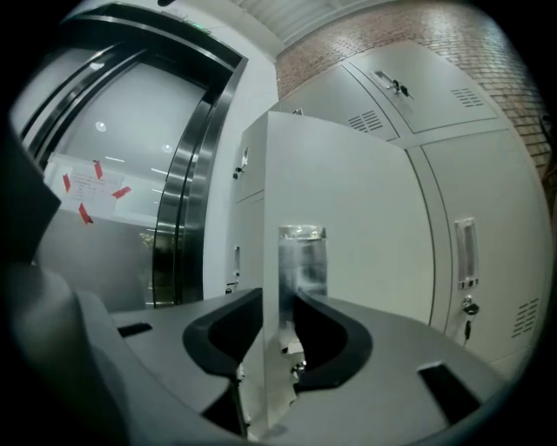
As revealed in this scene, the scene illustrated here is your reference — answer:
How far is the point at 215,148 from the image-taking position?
0.538 meters

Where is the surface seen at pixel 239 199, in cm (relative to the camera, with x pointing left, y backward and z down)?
(15.5, -51.1, -8.5)

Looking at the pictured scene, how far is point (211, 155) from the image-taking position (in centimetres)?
52.1

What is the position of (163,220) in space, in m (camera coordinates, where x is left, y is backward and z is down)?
(0.543, -0.503, 0.000)

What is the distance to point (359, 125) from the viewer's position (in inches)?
9.27

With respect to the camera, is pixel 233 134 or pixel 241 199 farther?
pixel 233 134

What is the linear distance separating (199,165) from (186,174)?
0.218 metres

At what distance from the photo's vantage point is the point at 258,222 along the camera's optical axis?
0.410m

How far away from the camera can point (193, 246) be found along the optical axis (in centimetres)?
41.7

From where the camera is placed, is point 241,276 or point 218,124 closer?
point 241,276

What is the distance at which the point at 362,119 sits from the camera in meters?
0.230

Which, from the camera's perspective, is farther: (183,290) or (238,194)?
(238,194)

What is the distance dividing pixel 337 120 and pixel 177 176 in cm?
75.0

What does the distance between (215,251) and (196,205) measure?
7.67 inches

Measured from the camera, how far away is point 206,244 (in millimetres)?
465

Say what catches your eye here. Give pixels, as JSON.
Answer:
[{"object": "open door", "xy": [348, 260]}]

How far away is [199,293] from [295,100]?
0.808 meters

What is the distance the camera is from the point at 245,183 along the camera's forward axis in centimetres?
50.6
